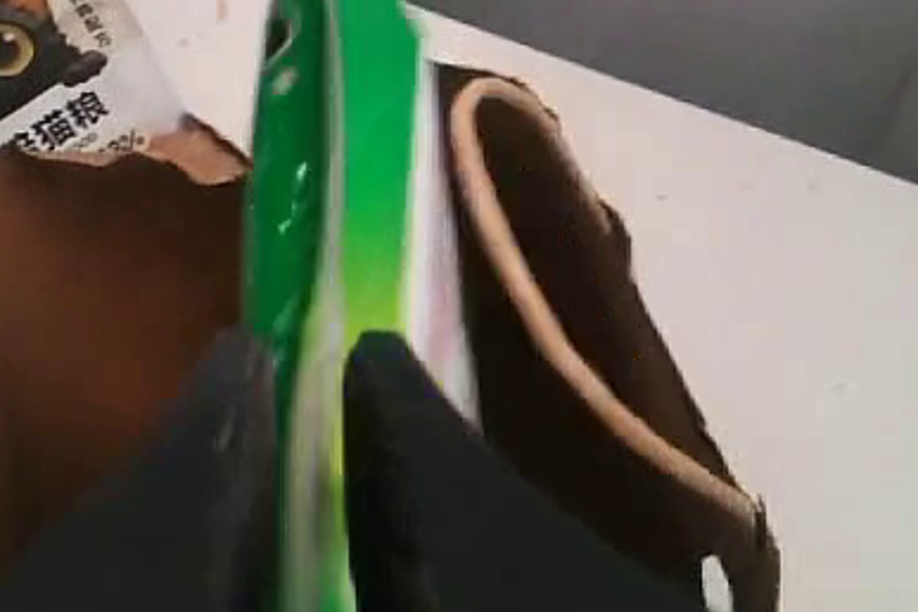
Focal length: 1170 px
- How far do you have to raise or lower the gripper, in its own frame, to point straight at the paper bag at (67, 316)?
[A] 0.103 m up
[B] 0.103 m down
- B
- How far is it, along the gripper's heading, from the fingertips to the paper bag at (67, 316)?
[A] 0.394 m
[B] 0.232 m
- B
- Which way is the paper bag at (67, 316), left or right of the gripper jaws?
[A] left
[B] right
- A
